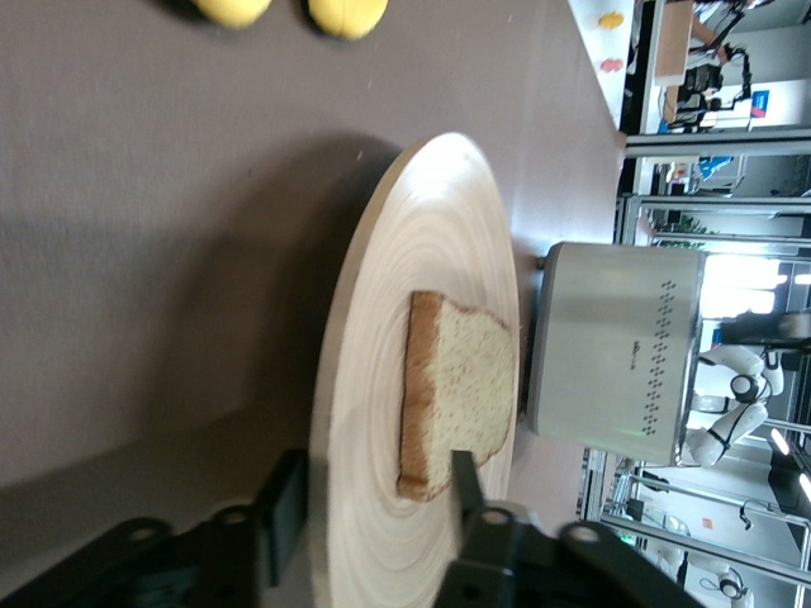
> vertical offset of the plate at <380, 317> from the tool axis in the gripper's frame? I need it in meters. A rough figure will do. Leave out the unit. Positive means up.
0.05
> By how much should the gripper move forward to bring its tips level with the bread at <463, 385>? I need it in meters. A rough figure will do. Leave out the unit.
0.14
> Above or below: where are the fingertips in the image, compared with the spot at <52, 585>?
above
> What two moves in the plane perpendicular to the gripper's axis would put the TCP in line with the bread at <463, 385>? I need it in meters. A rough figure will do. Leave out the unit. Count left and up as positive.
[-0.04, 0.00]
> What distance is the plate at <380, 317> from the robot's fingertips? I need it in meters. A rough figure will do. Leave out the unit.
0.09
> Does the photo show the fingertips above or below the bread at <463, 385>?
below
